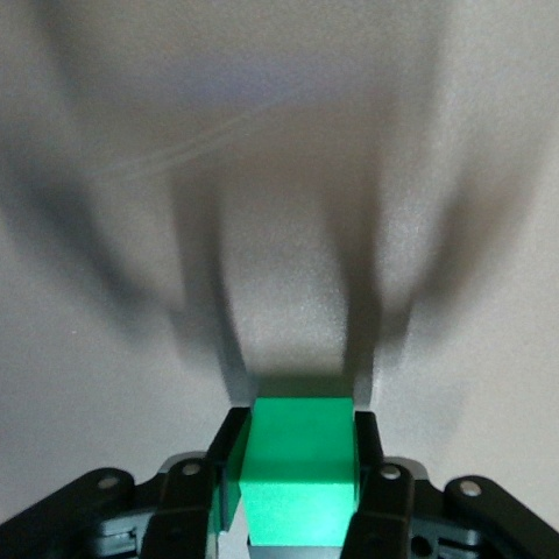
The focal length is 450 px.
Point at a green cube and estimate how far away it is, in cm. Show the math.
Pixel: (299, 466)
Opposite edges: (240, 472), (356, 472)
Apparent span = 356 - 240 = 116 px
True span ~ 3.3 cm
Depth = focal length * true span / apparent span = 450 * 3.3 / 116 = 12.8 cm
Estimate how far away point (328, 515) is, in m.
0.132
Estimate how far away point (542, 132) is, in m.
0.110
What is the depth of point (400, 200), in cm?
12.2
